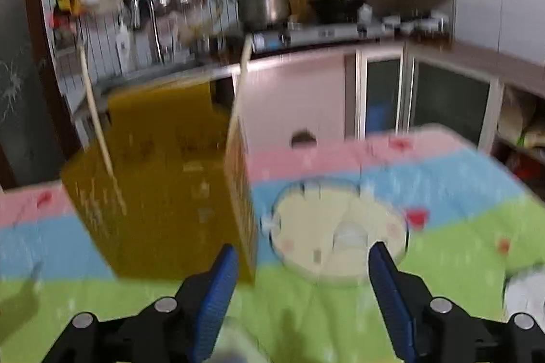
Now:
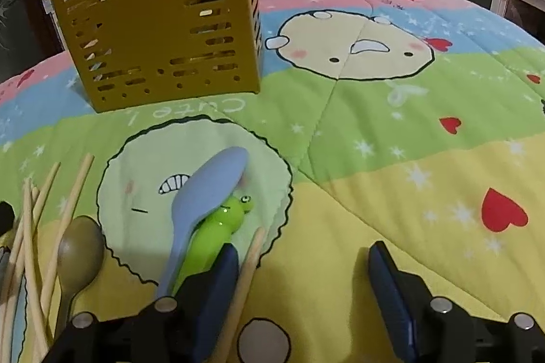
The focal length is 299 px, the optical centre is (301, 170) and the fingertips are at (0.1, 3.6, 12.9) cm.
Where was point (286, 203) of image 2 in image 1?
out of view
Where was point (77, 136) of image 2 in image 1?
[105, 303]
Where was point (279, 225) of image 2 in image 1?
out of view
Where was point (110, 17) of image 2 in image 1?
[120, 209]
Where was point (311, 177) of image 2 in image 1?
out of view
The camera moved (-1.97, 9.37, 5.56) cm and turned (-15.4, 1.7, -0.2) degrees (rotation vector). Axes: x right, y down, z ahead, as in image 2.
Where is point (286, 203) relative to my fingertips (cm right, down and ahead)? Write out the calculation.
Same point in image 1: out of view, so can't triangulate
Depth by eye ≈ 14.2 cm
Right of the camera = (x − centre x) × depth ÷ focal length = (286 − 301) × 14.2 ÷ 299 = -0.7 cm
Down from the camera = (y − centre y) × depth ÷ focal length = (203 − 170) × 14.2 ÷ 299 = 1.6 cm
Offset = (right, down, depth) − fingertips = (-0.7, 1.6, 14.2) − (0.1, 3.6, 12.9) = (-0.8, -2.0, 1.3) cm
Is that point where the fingertips would close? no
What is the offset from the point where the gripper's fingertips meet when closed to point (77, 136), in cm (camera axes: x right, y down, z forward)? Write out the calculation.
Same point in image 1: (105, 303)
Lens distortion: too large to triangulate
Depth by eye ≈ 18.8 cm
Right of the camera ≈ -18.0 cm
Down from the camera ≈ -2.7 cm
Offset = (right, down, depth) − fingertips = (-18.0, -2.7, 18.8) − (0.1, 3.6, 12.9) = (-18.1, -6.3, 5.9) cm
Is that point where the fingertips would close? no
